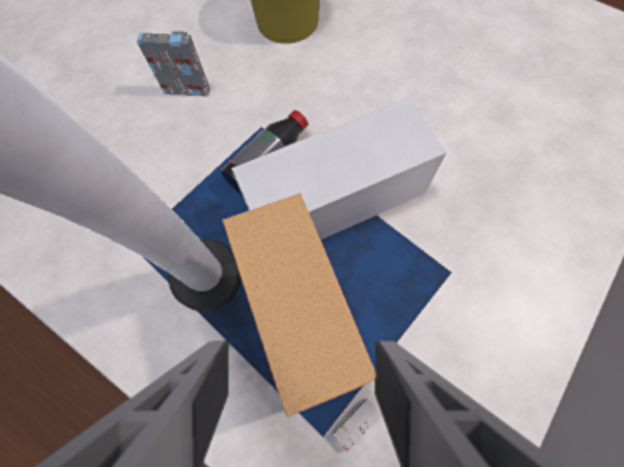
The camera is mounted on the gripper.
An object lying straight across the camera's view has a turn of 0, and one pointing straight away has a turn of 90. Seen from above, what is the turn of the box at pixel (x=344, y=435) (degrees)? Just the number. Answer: 43
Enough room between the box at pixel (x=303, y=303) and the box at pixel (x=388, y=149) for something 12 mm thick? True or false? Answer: true
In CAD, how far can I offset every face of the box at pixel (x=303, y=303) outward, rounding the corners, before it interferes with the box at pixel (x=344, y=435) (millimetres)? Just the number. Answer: 20
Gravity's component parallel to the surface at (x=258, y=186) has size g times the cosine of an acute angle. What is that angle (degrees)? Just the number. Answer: 90
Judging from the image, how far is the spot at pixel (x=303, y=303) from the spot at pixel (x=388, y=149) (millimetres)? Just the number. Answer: 240
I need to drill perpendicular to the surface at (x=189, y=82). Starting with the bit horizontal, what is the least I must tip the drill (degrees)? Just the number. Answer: 0
